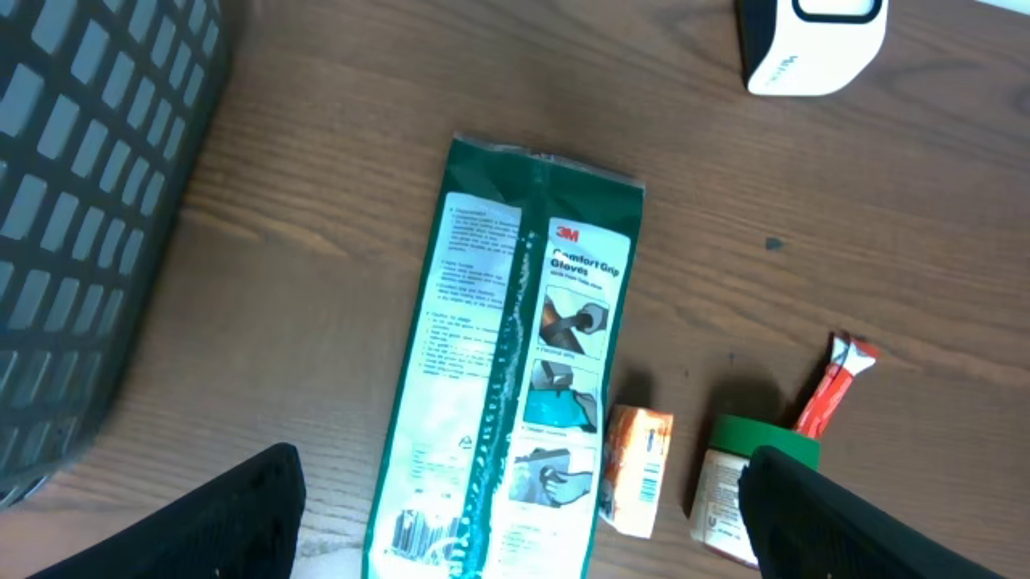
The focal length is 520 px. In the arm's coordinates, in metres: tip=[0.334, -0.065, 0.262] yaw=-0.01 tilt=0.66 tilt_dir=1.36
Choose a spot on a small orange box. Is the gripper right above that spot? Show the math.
Small orange box: at (638, 441)
Spot straight below the gripper: (458, 414)
Gap right in the image ≈ 0.110 m
Gap up in the image ≈ -0.017 m
Image right, in the arm's axes = (cos(yaw), sin(yaw)) = (cos(-0.01), sin(-0.01)) = (1.000, -0.010)
Image up, in the arm's axes = (-sin(yaw), cos(yaw)) = (0.010, 1.000)
Move = gap right × image right + gap up × image up = 0.110 × (1.000, -0.010) + (-0.017) × (0.010, 1.000) = (0.110, -0.018) m
Goal = tip + move = (0.334, -0.065) + (0.110, -0.018) = (0.444, -0.083) m
Length of the move = √(0.110² + (-0.018)²) = 0.111 m
Lined up (within 0.02 m)? 0.111 ≥ 0.02, so no
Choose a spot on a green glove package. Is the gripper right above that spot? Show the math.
Green glove package: at (485, 504)
Spot straight below the gripper: (458, 414)
Gap right in the image ≈ 0.018 m
Gap up in the image ≈ -0.053 m
Image right, in the arm's axes = (cos(yaw), sin(yaw)) = (cos(-0.01), sin(-0.01)) = (1.000, -0.010)
Image up, in the arm's axes = (-sin(yaw), cos(yaw)) = (0.010, 1.000)
Move = gap right × image right + gap up × image up = 0.018 × (1.000, -0.010) + (-0.053) × (0.010, 1.000) = (0.017, -0.053) m
Goal = tip + move = (0.334, -0.065) + (0.017, -0.053) = (0.351, -0.118) m
Length of the move = √(0.017² + (-0.053)²) = 0.056 m
Lined up (within 0.02 m)? 0.056 ≥ 0.02, so no
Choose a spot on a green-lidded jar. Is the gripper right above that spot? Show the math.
Green-lidded jar: at (742, 435)
Spot straight below the gripper: (458, 414)
Gap right in the image ≈ 0.189 m
Gap up in the image ≈ -0.015 m
Image right, in the arm's axes = (cos(yaw), sin(yaw)) = (cos(-0.01), sin(-0.01)) = (1.000, -0.010)
Image up, in the arm's axes = (-sin(yaw), cos(yaw)) = (0.010, 1.000)
Move = gap right × image right + gap up × image up = 0.189 × (1.000, -0.010) + (-0.015) × (0.010, 1.000) = (0.189, -0.017) m
Goal = tip + move = (0.334, -0.065) + (0.189, -0.017) = (0.523, -0.082) m
Length of the move = √(0.189² + (-0.017)²) = 0.190 m
Lined up (within 0.02 m)? 0.190 ≥ 0.02, so no
